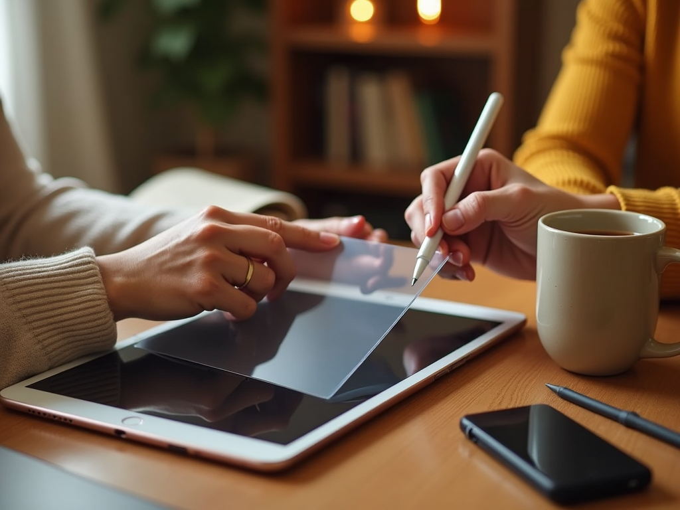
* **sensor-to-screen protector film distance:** 777 millimetres
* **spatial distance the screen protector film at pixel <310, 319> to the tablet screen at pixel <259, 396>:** 107 millimetres
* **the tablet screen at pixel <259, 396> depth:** 681 millimetres
